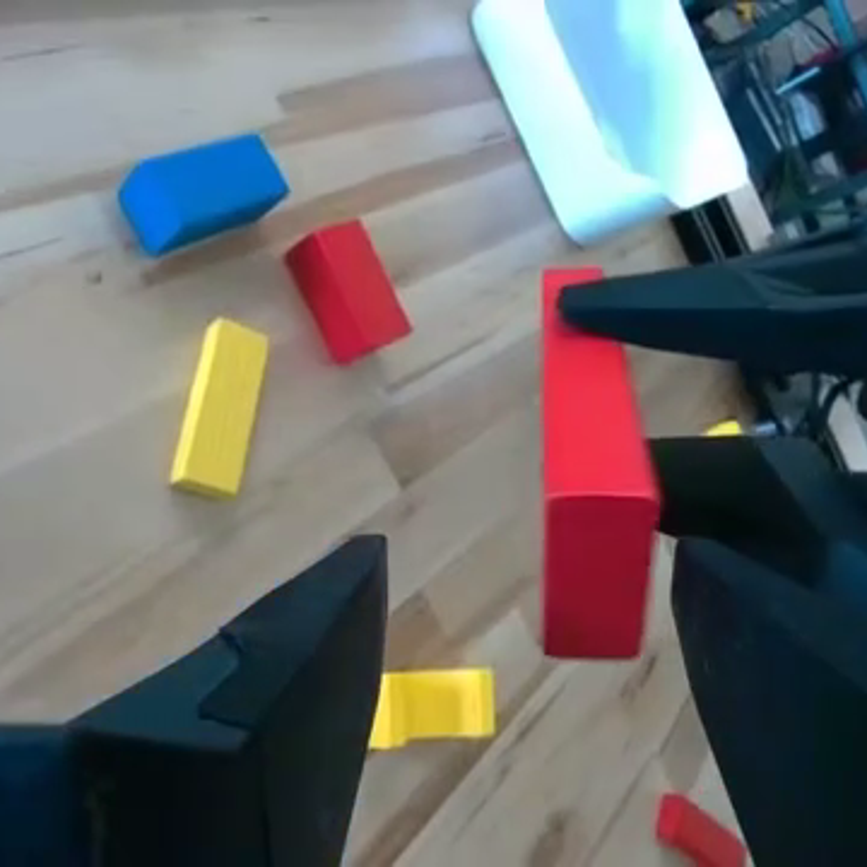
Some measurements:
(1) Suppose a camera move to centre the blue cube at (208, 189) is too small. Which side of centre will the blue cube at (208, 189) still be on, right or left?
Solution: Left.
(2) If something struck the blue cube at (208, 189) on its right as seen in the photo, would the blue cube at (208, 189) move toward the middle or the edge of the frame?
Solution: The edge.
